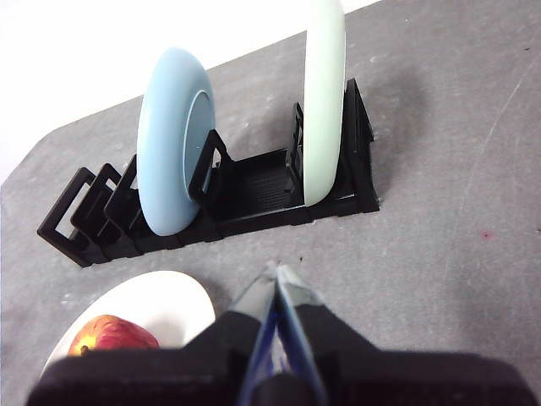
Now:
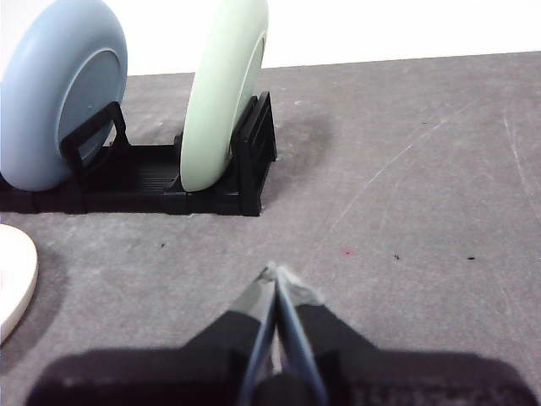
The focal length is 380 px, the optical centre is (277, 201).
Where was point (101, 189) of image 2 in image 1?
[227, 214]
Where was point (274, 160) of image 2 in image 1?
[372, 140]
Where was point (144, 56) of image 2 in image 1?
[203, 51]
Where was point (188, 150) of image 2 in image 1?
[309, 182]
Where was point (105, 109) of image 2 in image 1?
[207, 141]
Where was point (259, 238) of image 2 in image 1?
[388, 234]
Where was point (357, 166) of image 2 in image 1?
[466, 126]
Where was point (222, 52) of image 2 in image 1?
[321, 87]
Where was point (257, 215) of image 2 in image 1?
[377, 209]
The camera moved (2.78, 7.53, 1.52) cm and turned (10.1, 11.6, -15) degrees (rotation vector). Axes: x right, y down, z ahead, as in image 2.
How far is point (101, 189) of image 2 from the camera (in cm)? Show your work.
Match in image 1: (227, 214)
Lens distortion: small
Corrected for the turn = (227, 214) rotated by (-10.1, -11.6, 15) degrees = (133, 259)
Shift in y = 259 - 189 = 70 px
Pixels from centre = 259 - 201 = 58 px
Depth = (focal length * move down - pixels from centre * move ahead) / shift = (380 * 7.53 - 58 * 1.52) / 70 = (2861.4 - 88.16) / 70 = 2773.24 / 70 = 39.6 cm
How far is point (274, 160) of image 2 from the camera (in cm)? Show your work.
Match in image 1: (372, 140)
Lens distortion: small
Corrected for the turn = (372, 140) rotated by (-10.1, -11.6, 15) degrees = (297, 224)
Shift in y = 224 - 160 = 64 px
Pixels from centre = 224 - 201 = 23 px
Depth = (focal length * move down - pixels from centre * move ahead) / shift = (380 * 7.53 - 23 * 1.52) / 64 = (2861.4 - 34.96) / 64 = 2826.44 / 64 = 44.2 cm
